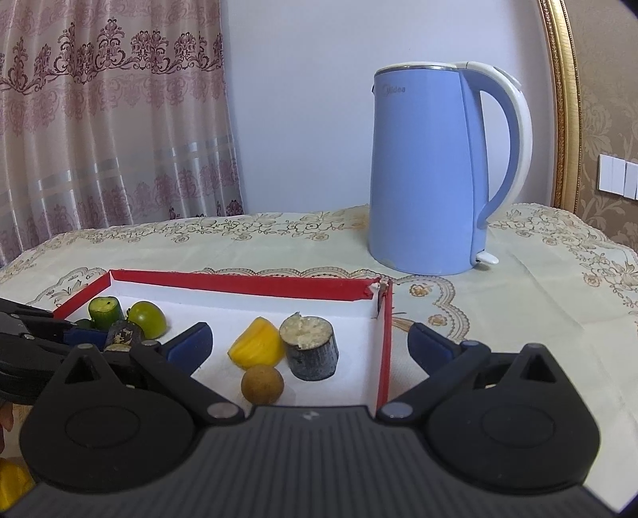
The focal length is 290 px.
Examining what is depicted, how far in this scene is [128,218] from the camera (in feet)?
3.079

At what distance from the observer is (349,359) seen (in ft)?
0.658

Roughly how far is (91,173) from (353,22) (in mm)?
1063

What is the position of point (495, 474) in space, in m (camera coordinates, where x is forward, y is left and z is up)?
(0.032, -0.032, -0.038)

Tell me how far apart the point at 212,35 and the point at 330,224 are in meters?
1.210

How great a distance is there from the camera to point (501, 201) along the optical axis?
25.1cm

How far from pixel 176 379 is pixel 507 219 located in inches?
21.55

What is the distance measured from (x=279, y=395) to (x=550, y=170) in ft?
2.607

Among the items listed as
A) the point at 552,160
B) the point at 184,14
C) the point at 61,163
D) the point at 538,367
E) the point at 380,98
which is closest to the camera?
the point at 538,367

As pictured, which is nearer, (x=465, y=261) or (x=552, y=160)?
(x=465, y=261)

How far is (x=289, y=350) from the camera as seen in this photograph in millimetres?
181

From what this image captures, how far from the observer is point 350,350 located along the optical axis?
0.209 m

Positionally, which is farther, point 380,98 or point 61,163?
point 61,163

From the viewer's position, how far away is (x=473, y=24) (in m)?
0.559

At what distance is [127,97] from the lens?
81.7cm

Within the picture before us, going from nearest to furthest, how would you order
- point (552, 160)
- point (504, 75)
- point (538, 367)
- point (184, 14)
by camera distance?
point (538, 367), point (504, 75), point (552, 160), point (184, 14)

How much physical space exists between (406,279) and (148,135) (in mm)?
1074

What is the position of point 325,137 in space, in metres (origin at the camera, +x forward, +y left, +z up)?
(1.034, -0.060, 0.420)

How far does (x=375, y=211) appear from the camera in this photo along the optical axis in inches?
13.76

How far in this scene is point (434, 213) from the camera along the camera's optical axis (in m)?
0.288

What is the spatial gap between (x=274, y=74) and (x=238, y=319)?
3.582 ft

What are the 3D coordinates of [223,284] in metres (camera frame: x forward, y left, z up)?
(0.270, 0.081, -0.031)

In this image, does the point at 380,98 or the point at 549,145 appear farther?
the point at 549,145
